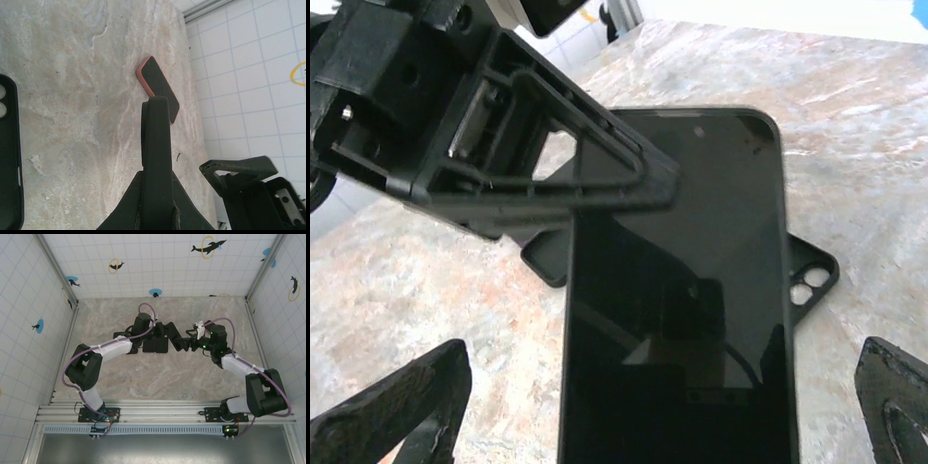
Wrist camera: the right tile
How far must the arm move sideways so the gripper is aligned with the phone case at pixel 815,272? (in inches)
4 inches right
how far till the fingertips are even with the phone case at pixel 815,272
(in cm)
17 centimeters
